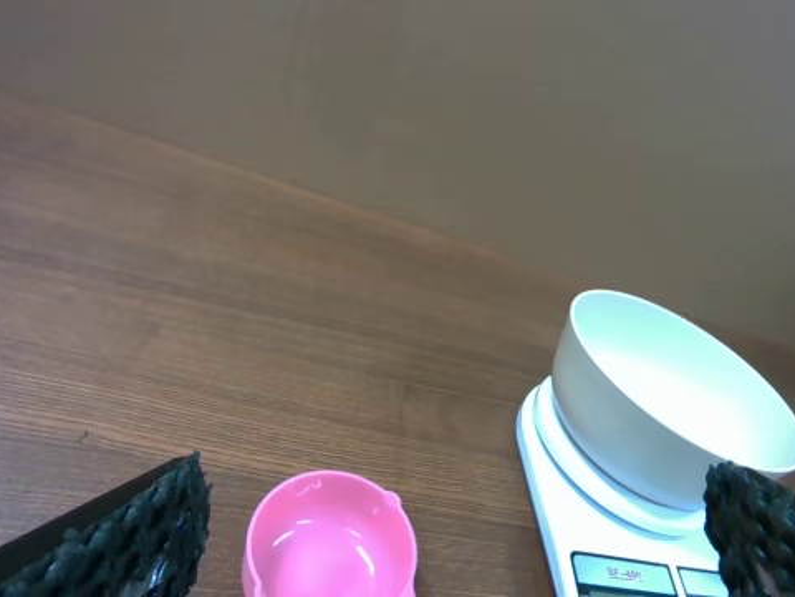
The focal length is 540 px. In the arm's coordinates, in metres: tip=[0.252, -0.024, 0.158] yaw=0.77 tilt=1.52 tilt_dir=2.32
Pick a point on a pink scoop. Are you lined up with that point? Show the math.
Pink scoop: at (330, 548)
Going straight down, the gripper lands: below the picture
Gap right in the picture ≈ -0.004 m
Gap up in the picture ≈ 0.097 m
Picture right, in the arm's axes = (cos(yaw), sin(yaw)) = (cos(0.77), sin(0.77)) = (0.718, 0.696)
Picture up, in the arm's axes = (-sin(yaw), cos(yaw)) = (-0.696, 0.718)
Move = gap right × picture right + gap up × picture up = -0.004 × (0.718, 0.696) + 0.097 × (-0.696, 0.718) = (-0.070, 0.067) m
New position = tip + move = (0.252, -0.024) + (-0.070, 0.067) = (0.182, 0.043) m
Length of the move = √((-0.070)² + 0.067²) = 0.097 m
Lined up (within 0.02 m)? 0.097 ≥ 0.02, so no
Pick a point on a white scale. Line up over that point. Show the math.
White scale: at (628, 548)
Going straight down, the gripper lands: below the picture
Gap right in the picture ≈ 0.161 m
Gap up in the picture ≈ 0.133 m
Picture right, in the arm's axes = (cos(yaw), sin(yaw)) = (cos(0.77), sin(0.77)) = (0.718, 0.696)
Picture up, in the arm's axes = (-sin(yaw), cos(yaw)) = (-0.696, 0.718)
Move = gap right × picture right + gap up × picture up = 0.161 × (0.718, 0.696) + 0.133 × (-0.696, 0.718) = (0.023, 0.208) m
New position = tip + move = (0.252, -0.024) + (0.023, 0.208) = (0.275, 0.184) m
Length of the move = √(0.023² + 0.208²) = 0.209 m
Already lined up (within 0.02 m)? 0.209 ≥ 0.02, so no
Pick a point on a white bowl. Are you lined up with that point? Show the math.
White bowl: at (673, 400)
Going straight down, the gripper lands: below the picture
Gap right in the picture ≈ 0.218 m
Gap up in the picture ≈ 0.258 m
Picture right, in the arm's axes = (cos(yaw), sin(yaw)) = (cos(0.77), sin(0.77)) = (0.718, 0.696)
Picture up, in the arm's axes = (-sin(yaw), cos(yaw)) = (-0.696, 0.718)
Move = gap right × picture right + gap up × picture up = 0.218 × (0.718, 0.696) + 0.258 × (-0.696, 0.718) = (-0.023, 0.337) m
New position = tip + move = (0.252, -0.024) + (-0.023, 0.337) = (0.229, 0.313) m
Length of the move = √((-0.023)² + 0.337²) = 0.338 m
Lined up (within 0.02 m)? 0.338 ≥ 0.02, so no
